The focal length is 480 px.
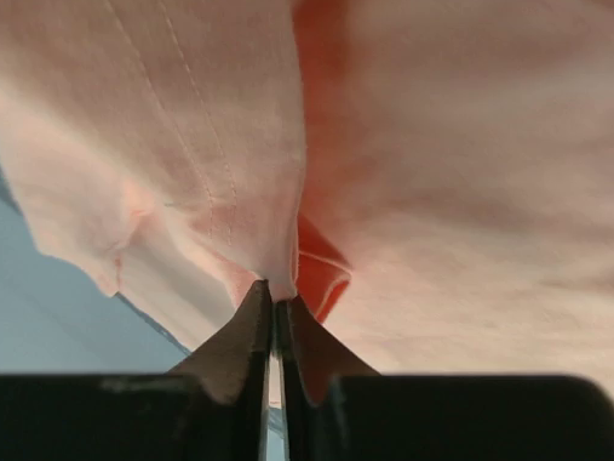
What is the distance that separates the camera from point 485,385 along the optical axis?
0.114ft

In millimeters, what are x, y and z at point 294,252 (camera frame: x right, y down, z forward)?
(-4, 7, 139)

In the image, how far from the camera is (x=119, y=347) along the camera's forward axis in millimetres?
689

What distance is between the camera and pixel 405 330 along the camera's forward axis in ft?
0.57

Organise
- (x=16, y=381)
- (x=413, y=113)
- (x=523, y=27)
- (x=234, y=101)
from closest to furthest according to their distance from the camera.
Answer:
(x=16, y=381), (x=523, y=27), (x=413, y=113), (x=234, y=101)

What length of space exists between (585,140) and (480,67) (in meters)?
0.02

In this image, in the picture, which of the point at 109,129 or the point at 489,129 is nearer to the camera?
the point at 489,129

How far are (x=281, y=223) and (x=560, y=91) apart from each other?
79 millimetres

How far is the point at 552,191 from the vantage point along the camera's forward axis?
8.8 centimetres

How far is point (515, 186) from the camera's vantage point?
0.303ft

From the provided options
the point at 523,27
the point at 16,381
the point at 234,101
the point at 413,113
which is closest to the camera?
the point at 16,381

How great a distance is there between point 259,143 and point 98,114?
2.03 inches

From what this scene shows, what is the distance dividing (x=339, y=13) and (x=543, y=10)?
0.04m

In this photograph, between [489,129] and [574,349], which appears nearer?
[489,129]

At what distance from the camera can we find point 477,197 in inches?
3.94

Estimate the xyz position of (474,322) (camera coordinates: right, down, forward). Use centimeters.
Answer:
(4.9, 2.7, 14.2)

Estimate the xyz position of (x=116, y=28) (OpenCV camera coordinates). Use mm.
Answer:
(-48, -51, 116)

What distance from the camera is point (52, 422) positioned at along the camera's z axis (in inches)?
1.24

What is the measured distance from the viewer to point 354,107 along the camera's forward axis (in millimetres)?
102

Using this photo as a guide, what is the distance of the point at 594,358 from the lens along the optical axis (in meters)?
0.12

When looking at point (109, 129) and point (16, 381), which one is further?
point (109, 129)

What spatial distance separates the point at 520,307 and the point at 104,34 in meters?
0.13

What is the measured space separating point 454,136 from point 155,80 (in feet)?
0.26
